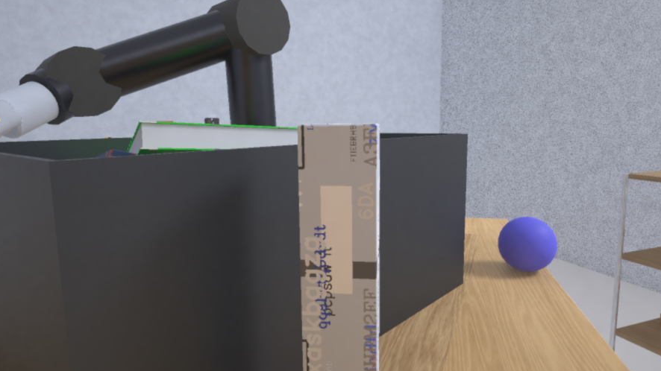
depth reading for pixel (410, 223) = 0.403 m
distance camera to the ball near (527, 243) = 0.509 m
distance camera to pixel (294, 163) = 0.286 m
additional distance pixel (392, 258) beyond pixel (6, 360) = 0.102 m
